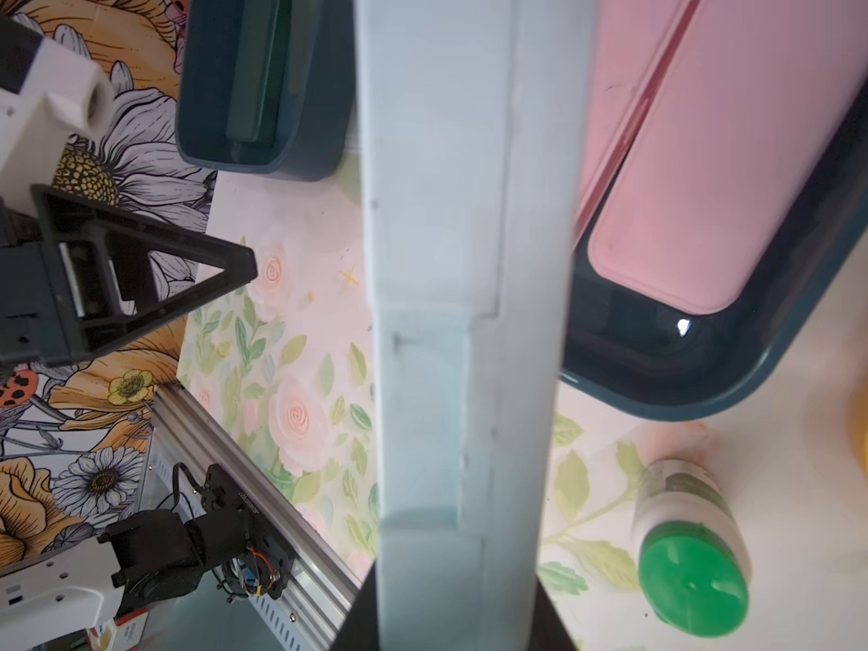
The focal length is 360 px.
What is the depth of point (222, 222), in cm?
53.4
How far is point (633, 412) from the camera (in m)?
0.196
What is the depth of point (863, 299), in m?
0.201
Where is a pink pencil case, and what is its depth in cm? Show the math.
Location: (768, 69)
Opposite edges: (659, 85), (810, 170)
Apparent size = √((810 - 659)² + (170 - 85)²) = 173 px
True size ≈ 9.3 cm
Distance from the camera = focal length · true size / apparent size = 360 · 9.3 / 173 = 19.4 cm
